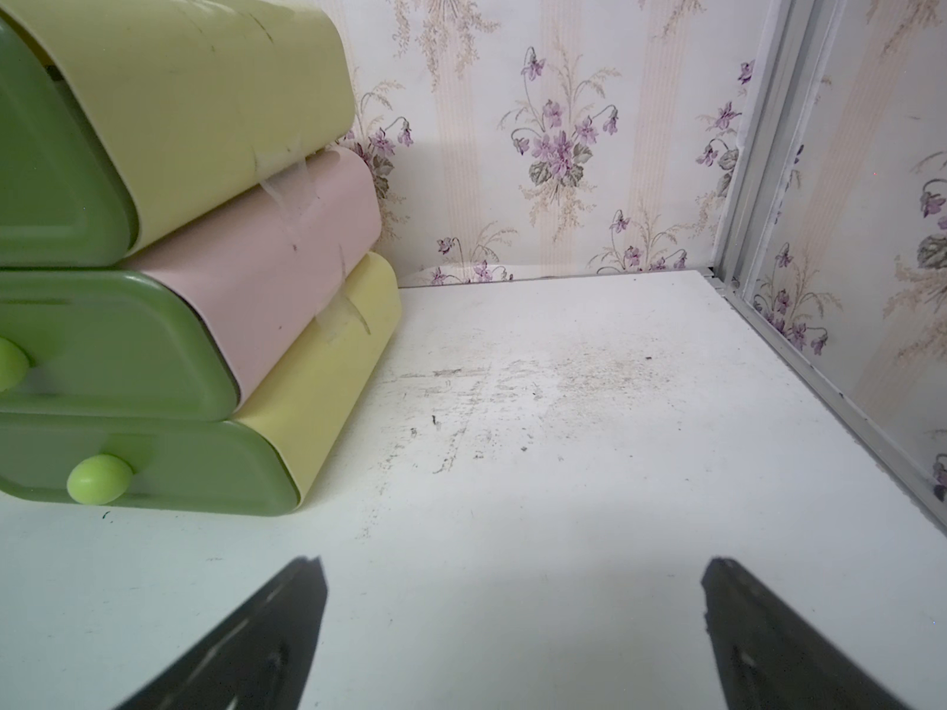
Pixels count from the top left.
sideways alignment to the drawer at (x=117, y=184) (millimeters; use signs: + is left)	+131
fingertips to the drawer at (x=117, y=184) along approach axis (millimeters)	79
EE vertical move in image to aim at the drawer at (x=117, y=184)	up
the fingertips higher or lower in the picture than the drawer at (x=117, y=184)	lower
